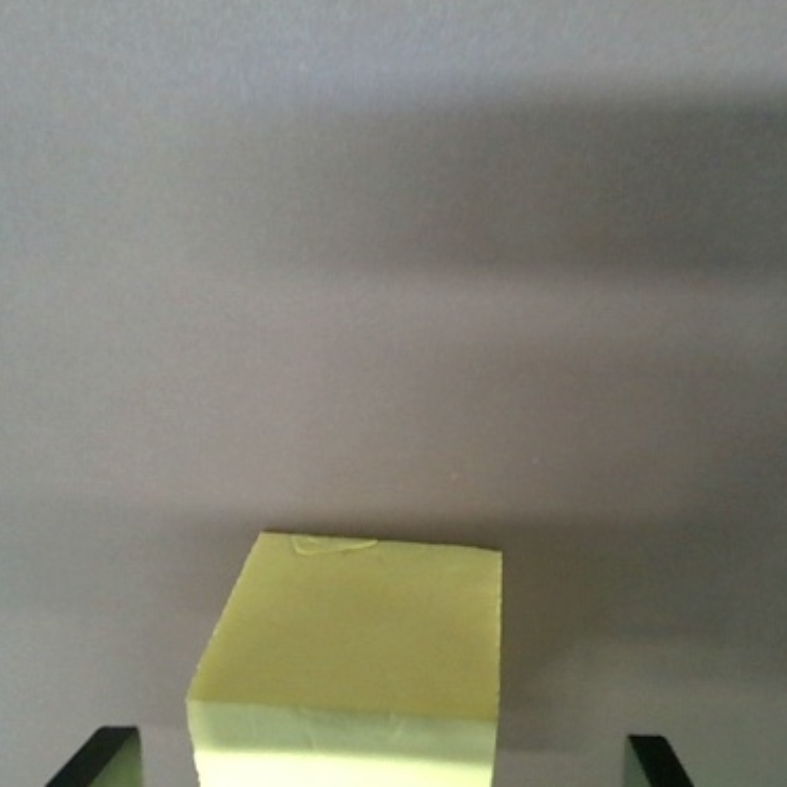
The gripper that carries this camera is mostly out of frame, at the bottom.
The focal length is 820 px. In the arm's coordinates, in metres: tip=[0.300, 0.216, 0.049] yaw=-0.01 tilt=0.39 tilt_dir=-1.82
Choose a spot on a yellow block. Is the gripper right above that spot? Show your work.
Yellow block: pixel (355, 693)
Spot straight below the gripper: (383, 776)
Gap right in the picture ≈ -0.005 m
Gap up in the picture ≈ 0.018 m
Picture right, in the arm's axes = (cos(yaw), sin(yaw)) = (cos(-0.01), sin(-0.01)) = (1.000, -0.010)
Picture up, in the arm's axes = (-sin(yaw), cos(yaw)) = (0.010, 1.000)
Move = gap right × picture right + gap up × picture up = -0.005 × (1.000, -0.010) + 0.018 × (0.010, 1.000) = (-0.005, 0.018) m
Goal = tip + move = (0.300, 0.216) + (-0.005, 0.018) = (0.295, 0.234) m
Distance to move = √((-0.005)² + 0.018²) = 0.019 m
Lined up (within 0.02 m)? 0.019 < 0.02, so yes
